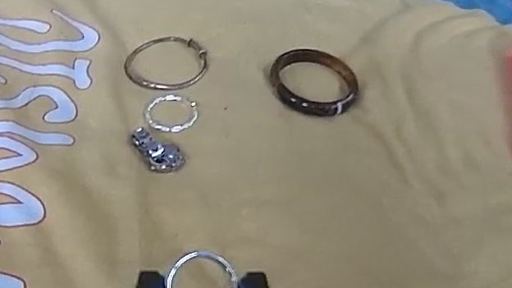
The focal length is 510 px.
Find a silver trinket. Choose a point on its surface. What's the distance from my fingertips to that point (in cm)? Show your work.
Where the fingertips would meet: pixel (203, 286), depth ≈ 13.1 cm
Silver trinket: pixel (157, 153), depth ≈ 34.5 cm
Ahead = object depth − fingertip depth = 34.5 − 13.1 = 21.4 cm
Right of the fingertips ≈ -3.1 cm
Down from the fingertips ≈ -3.6 cm
Straight-line distance = √(ahead² + right² + down²) = √(21.4² + (-3.1)² + (-3.6)²) = 21.9 cm
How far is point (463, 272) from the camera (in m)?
0.291
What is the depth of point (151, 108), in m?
0.383
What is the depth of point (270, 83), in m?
0.410
